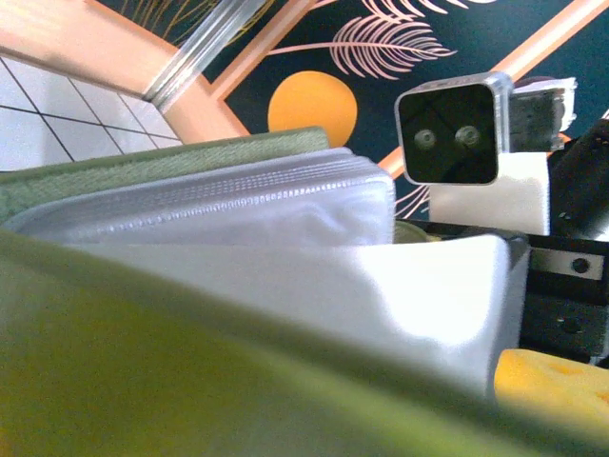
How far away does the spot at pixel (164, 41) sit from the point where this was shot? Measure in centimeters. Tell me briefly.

Depth: 70.4 centimeters.

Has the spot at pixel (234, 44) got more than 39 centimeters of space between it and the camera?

yes

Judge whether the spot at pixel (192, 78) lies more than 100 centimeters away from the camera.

no

